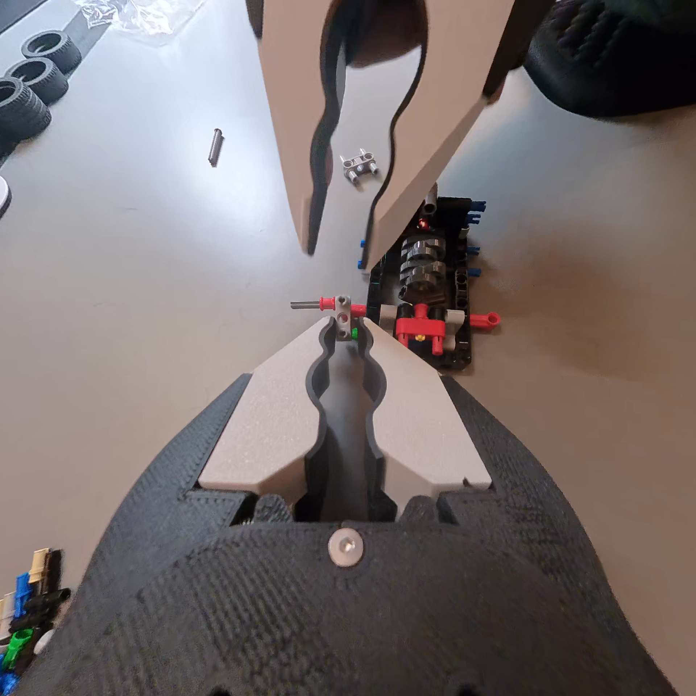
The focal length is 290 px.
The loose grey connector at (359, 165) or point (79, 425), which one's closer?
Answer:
Point (79, 425) is closest.
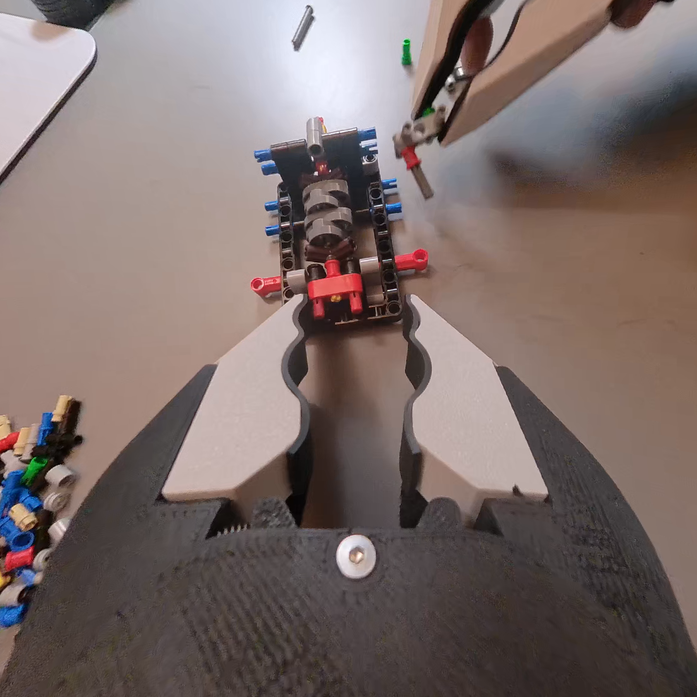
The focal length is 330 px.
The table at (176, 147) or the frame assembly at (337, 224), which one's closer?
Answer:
The frame assembly is closest.
